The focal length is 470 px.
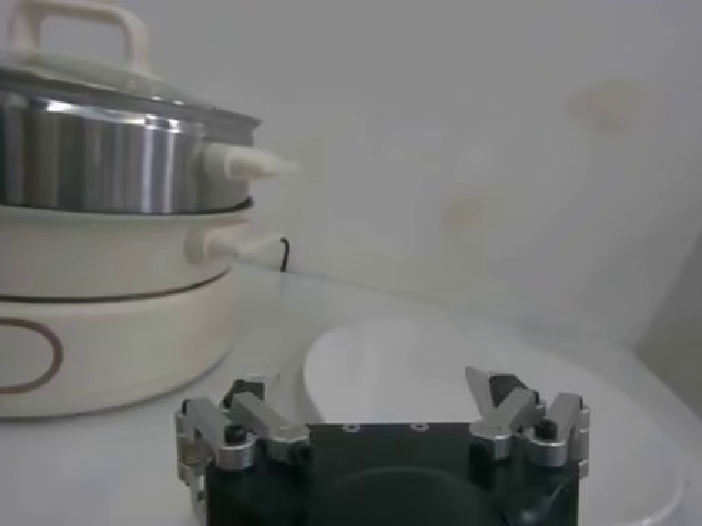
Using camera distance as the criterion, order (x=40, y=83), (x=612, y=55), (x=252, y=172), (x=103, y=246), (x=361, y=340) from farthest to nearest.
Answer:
(x=612, y=55), (x=361, y=340), (x=252, y=172), (x=103, y=246), (x=40, y=83)

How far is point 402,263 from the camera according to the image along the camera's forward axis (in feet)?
2.36

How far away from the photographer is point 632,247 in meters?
0.66

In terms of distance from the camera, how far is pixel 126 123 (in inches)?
11.19

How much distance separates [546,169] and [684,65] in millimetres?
209

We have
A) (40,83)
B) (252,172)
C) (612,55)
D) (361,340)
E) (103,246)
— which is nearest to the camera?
(40,83)

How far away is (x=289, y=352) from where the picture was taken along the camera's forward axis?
47.9 centimetres

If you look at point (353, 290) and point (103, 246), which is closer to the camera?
point (103, 246)

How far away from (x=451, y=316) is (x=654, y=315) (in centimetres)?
29.6

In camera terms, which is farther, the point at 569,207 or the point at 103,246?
the point at 569,207

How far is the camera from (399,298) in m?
0.71

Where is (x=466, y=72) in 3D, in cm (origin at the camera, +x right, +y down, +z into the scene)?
(15.9, -26.2, 65.1)

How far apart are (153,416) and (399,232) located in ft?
1.49

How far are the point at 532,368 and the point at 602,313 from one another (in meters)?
0.25

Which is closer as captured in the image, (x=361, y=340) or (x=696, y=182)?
(x=361, y=340)

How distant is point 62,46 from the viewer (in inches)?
28.89

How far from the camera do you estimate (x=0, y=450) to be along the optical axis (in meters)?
0.29

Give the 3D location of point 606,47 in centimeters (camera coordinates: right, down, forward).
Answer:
(33.7, -28.3, 62.0)

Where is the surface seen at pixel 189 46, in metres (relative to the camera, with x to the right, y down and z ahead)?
(-0.241, -0.322, 0.703)

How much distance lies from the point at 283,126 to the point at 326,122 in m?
0.07

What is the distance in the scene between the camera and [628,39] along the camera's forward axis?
0.61 meters

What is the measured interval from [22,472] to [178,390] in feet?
0.40

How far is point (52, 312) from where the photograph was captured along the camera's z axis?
0.29 meters
